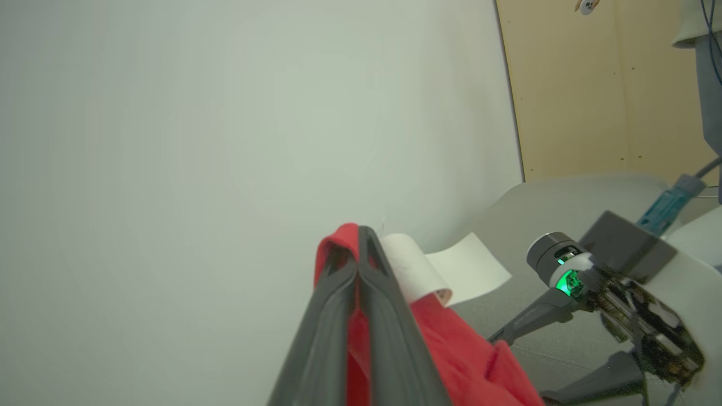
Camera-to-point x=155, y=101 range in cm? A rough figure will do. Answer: about 39cm
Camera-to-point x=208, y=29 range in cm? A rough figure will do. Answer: about 43cm
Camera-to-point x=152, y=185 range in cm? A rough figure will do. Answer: about 39cm
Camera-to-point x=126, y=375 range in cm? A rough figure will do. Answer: about 36cm
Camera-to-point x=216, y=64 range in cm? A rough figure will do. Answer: about 45cm
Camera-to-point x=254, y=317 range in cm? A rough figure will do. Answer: about 49cm
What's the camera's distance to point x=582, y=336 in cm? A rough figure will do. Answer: about 43cm
